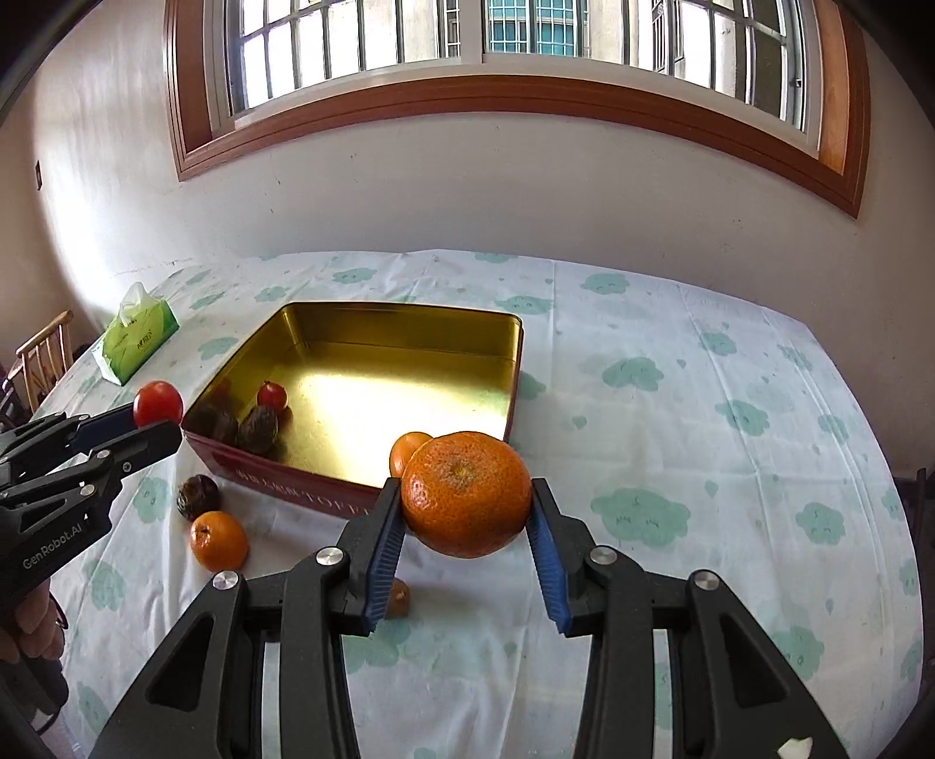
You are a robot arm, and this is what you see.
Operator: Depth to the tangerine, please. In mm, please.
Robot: 99
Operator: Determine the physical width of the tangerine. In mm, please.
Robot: 40
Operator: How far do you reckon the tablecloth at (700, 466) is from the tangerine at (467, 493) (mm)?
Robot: 225
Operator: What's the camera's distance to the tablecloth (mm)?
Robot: 231
